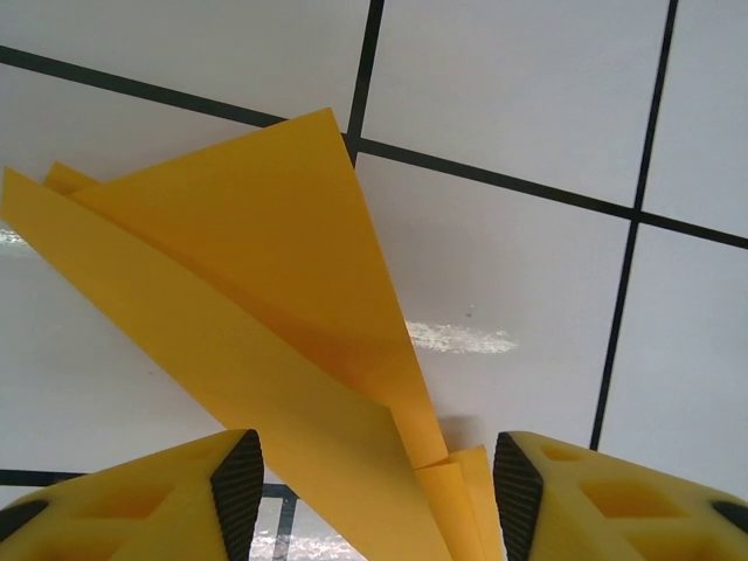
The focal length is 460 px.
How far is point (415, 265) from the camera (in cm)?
13.6
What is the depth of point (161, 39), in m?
0.116
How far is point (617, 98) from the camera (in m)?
0.151
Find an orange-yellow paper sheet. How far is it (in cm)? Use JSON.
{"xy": [261, 213], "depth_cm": 12.2}
